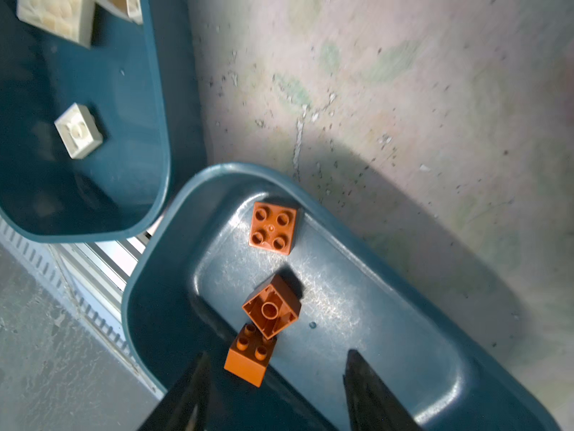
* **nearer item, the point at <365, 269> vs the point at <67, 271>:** the point at <365, 269>
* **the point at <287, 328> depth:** 20.3 cm
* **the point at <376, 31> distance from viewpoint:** 16.4 cm
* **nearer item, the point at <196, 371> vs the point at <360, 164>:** the point at <196, 371>
